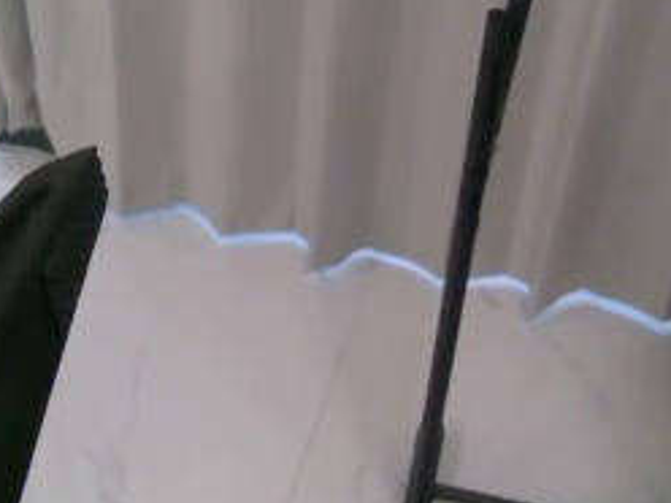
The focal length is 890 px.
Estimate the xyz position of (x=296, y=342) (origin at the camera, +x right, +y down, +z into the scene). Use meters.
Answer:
(-0.064, 0.154, 1.542)

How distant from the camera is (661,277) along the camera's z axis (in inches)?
63.17

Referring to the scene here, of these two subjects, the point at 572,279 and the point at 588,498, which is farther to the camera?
the point at 572,279

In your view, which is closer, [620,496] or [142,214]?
[620,496]

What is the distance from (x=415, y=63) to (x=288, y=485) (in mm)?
723

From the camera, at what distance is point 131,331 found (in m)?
1.528

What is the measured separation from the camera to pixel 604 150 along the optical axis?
59.02 inches

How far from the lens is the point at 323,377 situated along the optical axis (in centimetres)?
148.4

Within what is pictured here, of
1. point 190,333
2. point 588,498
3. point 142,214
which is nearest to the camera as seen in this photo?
point 588,498

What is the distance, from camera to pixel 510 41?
768mm

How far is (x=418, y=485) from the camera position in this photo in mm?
1167

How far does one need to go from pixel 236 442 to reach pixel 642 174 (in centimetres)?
82.0

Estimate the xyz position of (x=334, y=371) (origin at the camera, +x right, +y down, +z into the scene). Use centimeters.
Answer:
(0.1, 19.9, 149.1)

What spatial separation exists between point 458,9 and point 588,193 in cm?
40.2

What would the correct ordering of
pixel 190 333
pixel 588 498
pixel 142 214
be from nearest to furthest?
1. pixel 588 498
2. pixel 190 333
3. pixel 142 214

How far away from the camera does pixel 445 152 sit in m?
1.573

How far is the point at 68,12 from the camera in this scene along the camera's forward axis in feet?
5.255

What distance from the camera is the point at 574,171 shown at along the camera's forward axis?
1507 millimetres

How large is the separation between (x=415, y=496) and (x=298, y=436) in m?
0.261

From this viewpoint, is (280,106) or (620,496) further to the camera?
(280,106)

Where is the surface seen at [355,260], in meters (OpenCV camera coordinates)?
(0.043, 0.016, 1.716)

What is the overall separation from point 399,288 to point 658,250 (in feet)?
1.570

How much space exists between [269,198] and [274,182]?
38 mm
